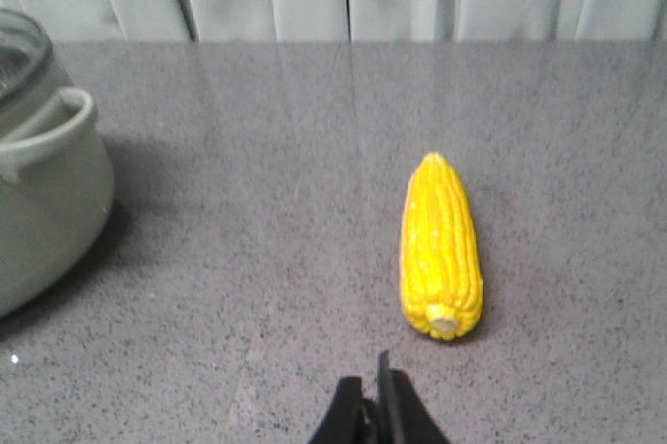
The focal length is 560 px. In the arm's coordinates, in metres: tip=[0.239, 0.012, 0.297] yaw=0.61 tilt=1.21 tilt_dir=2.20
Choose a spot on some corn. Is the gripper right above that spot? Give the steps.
Corn: at (441, 267)
Going straight down, the gripper lands: below the image
Gap right in the image ~ 0.034 m
Gap up in the image ~ 0.188 m
Image right, in the arm's axes = (cos(yaw), sin(yaw)) = (cos(0.61), sin(0.61)) = (0.820, 0.573)
Image up, in the arm's axes = (-sin(yaw), cos(yaw)) = (-0.573, 0.820)
Move = gap right * image right + gap up * image up = 0.034 * (0.820, 0.573) + 0.188 * (-0.573, 0.820) = (-0.080, 0.174) m
Target = tip + move = (0.239, 0.012) + (-0.080, 0.174) = (0.159, 0.186) m
Distance to move = sqrt((-0.080)**2 + 0.174**2) = 0.192 m
Lined up (within 0.02 m)? 0.192 >= 0.02, so no
